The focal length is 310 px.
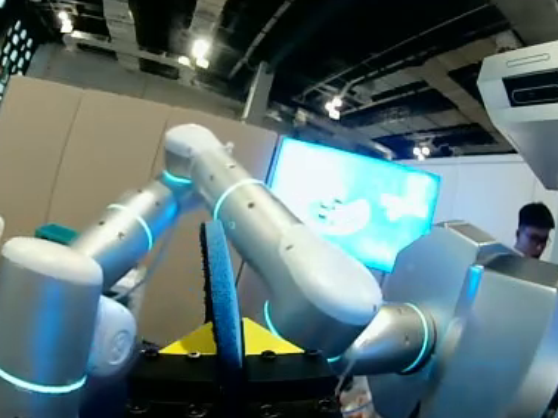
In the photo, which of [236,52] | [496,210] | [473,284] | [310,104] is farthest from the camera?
[310,104]

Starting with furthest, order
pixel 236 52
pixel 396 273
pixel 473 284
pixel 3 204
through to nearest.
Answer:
pixel 236 52
pixel 3 204
pixel 396 273
pixel 473 284

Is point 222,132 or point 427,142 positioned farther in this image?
point 427,142

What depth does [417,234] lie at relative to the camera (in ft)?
5.629

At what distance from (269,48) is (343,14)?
219.2 centimetres

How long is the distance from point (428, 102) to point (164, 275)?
22.367 ft

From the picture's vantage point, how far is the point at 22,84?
1.766 m

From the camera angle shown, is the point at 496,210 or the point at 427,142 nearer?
the point at 496,210

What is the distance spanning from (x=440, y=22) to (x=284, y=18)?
295.6 centimetres

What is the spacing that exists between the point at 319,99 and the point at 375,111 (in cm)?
147.8

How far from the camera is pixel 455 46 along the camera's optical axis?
14.616ft

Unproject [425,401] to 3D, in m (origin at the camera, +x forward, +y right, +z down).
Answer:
(0.388, 0.245, 0.300)

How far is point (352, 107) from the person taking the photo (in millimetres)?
7630

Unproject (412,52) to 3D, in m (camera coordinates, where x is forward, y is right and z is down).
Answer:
(5.090, 2.677, -2.939)

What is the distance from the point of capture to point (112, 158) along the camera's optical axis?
6.569ft

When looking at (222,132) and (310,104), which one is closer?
(222,132)

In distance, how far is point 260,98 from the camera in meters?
7.038

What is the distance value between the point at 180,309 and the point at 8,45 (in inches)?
333.05

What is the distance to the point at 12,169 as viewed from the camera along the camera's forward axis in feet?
5.816

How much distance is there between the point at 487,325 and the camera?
0.306 m

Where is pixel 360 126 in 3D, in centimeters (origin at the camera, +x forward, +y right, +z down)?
(784.6, 219.9, -213.9)

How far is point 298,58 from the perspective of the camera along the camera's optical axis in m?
6.398

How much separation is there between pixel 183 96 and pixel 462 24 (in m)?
6.704
